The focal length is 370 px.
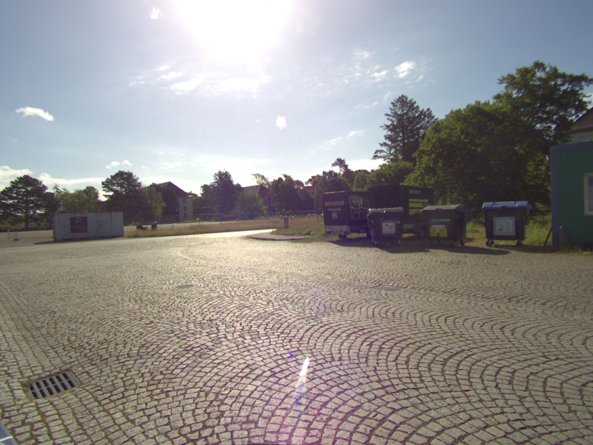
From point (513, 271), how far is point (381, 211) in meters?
6.50

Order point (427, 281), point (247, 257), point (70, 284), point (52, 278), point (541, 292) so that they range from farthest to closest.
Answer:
point (247, 257)
point (52, 278)
point (70, 284)
point (427, 281)
point (541, 292)

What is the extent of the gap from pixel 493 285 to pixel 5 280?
11830 mm

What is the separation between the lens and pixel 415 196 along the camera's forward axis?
55.5 feet

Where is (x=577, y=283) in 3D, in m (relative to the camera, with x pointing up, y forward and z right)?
(-1.01, 6.71, 4.78)

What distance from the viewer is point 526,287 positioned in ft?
21.7

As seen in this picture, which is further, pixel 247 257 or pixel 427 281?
pixel 247 257

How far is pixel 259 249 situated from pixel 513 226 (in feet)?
29.1

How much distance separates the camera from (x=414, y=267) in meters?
9.15

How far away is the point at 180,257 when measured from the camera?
1350 cm

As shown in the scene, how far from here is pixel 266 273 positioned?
8.86 meters

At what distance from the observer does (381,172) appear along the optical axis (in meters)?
77.4

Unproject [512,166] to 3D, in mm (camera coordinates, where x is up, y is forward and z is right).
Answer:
(4600, 32625, 18131)

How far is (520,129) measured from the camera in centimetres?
3094

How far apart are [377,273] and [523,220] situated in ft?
21.7

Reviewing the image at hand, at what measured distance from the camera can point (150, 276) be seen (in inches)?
349

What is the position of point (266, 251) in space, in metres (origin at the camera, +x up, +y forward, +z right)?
(-1.07, 13.72, -1.15)

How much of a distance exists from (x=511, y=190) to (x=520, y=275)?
27224mm

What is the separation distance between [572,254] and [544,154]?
32590 mm

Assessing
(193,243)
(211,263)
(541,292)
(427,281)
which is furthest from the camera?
(193,243)

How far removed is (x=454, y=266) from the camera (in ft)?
28.6

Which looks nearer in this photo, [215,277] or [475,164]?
[215,277]

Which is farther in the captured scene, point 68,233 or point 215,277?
point 68,233
